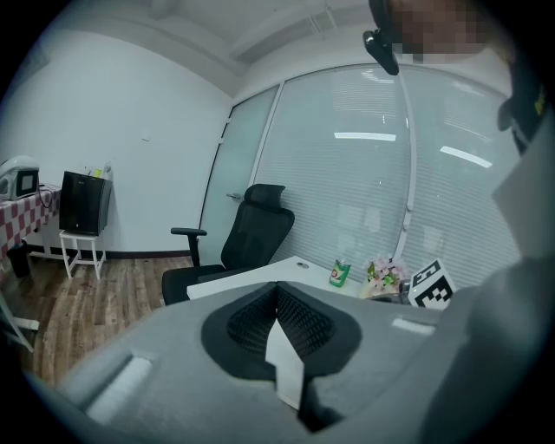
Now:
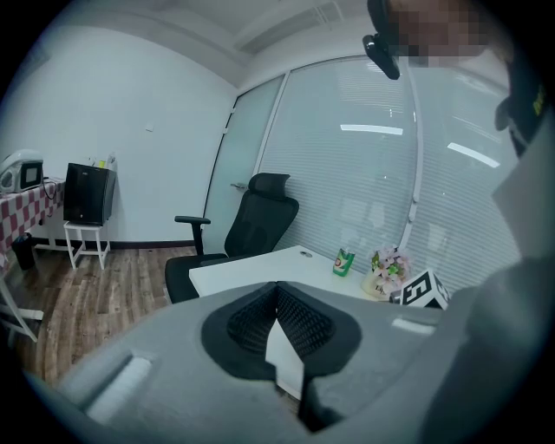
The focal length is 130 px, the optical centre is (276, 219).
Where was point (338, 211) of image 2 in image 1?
[334, 221]
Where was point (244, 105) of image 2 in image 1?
[239, 115]
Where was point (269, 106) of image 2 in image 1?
[264, 116]
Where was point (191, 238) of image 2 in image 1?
[187, 248]
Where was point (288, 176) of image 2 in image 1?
[283, 187]
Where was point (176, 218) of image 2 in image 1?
[172, 231]
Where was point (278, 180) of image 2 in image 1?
[274, 191]
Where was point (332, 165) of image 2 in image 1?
[327, 175]
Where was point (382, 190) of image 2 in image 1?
[377, 199]
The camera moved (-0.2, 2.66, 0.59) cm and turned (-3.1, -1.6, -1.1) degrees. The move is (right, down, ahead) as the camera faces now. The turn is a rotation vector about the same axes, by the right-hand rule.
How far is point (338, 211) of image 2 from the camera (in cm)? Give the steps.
In image 1: (334, 221)
Lens distortion: small
Without the rotation = (334, 221) rotated by (3.1, 1.6, 1.1) degrees = (338, 215)
Parallax in y = 215 - 211 = 4 px, too small to triangulate
Depth ≈ 71.1 cm
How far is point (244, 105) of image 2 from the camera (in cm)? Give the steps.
In image 1: (239, 115)
Lens distortion: too large to triangulate
Depth ≈ 135.2 cm
